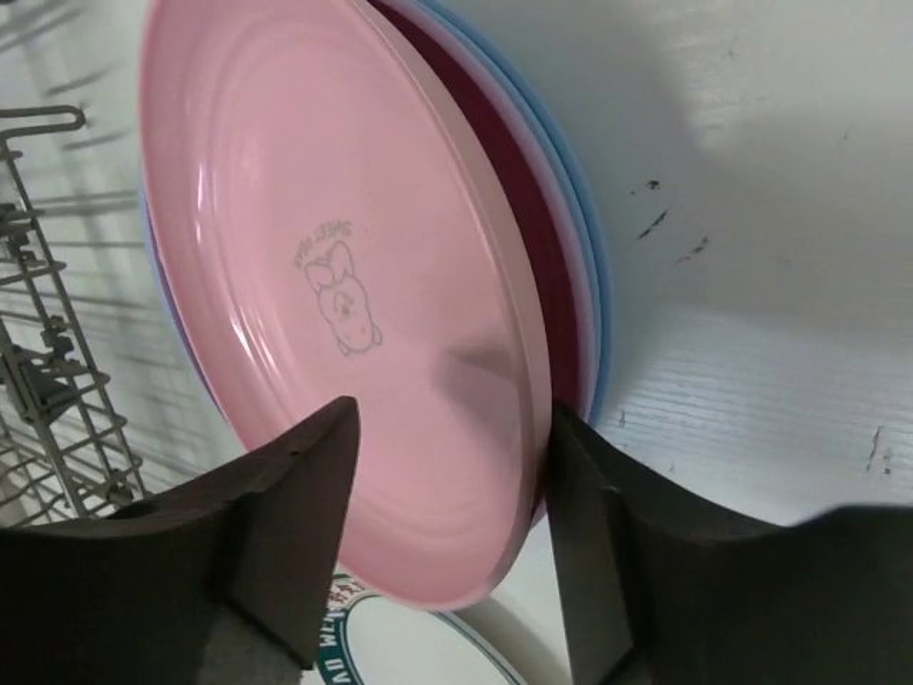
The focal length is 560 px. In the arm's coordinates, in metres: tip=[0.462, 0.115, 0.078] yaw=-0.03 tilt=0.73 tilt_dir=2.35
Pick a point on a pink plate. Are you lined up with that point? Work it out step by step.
Pink plate: pixel (344, 257)
Where the gripper would land if lowered vertically: (480, 386)
Offset right in the image ≈ -0.058 m
Offset up in the image ≈ 0.028 m
Image right, in the arm's axes = (cos(yaw), sin(yaw)) = (cos(-0.03), sin(-0.03)) = (1.000, -0.030)
Image up, in the arm's axes = (-sin(yaw), cos(yaw)) = (0.030, 1.000)
Move = offset right · image right + offset up · image up = -0.058 · (1.000, -0.030) + 0.028 · (0.030, 1.000) = (-0.057, 0.030) m
Goal = tip + move = (0.462, 0.115) + (-0.057, 0.030) = (0.405, 0.145) m
Length of the move = √((-0.057)² + 0.030²) = 0.064 m
Lined up (within 0.02 m)? 0.064 ≥ 0.02, so no
